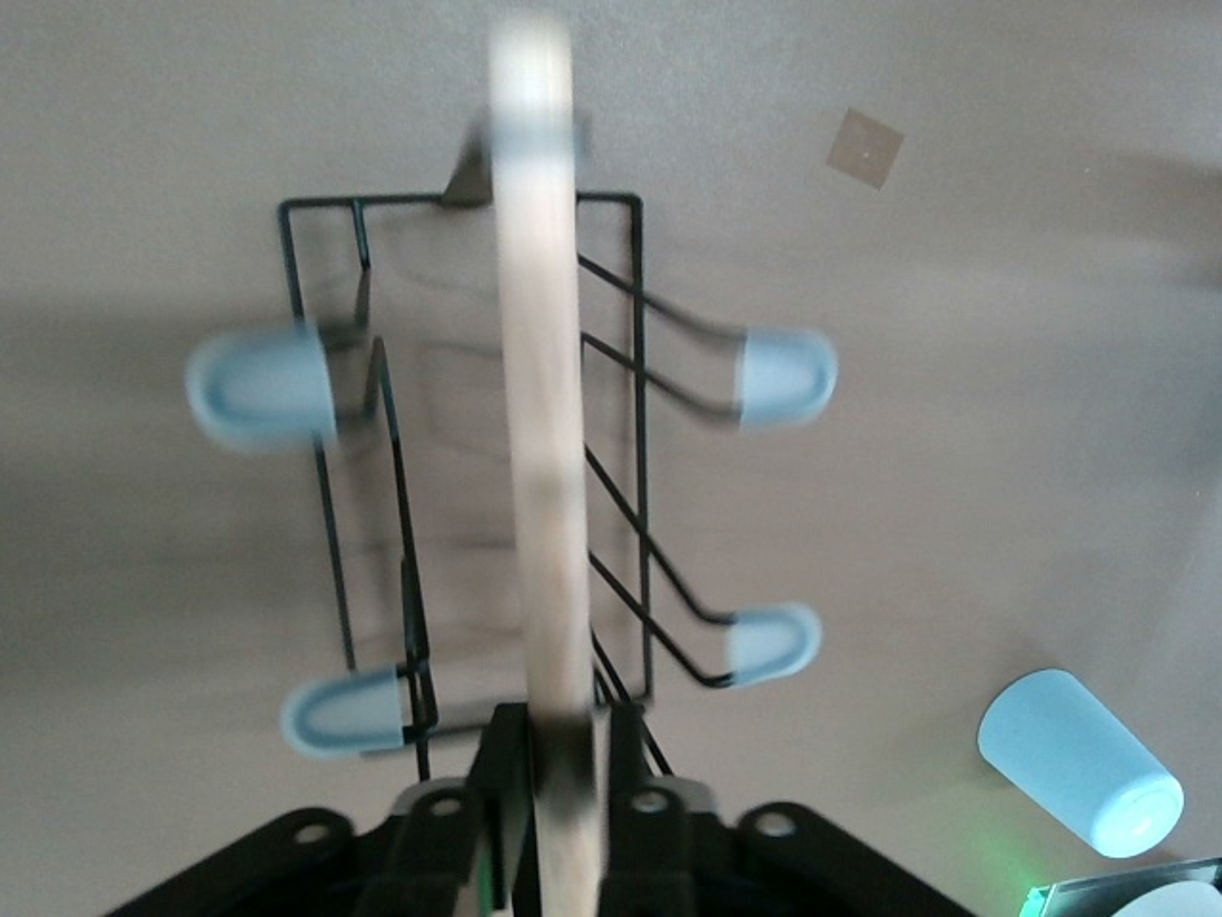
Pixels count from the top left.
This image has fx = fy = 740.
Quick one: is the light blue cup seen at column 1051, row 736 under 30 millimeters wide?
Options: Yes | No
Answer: No
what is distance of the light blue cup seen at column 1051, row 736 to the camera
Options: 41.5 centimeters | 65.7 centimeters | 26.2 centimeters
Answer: 41.5 centimeters
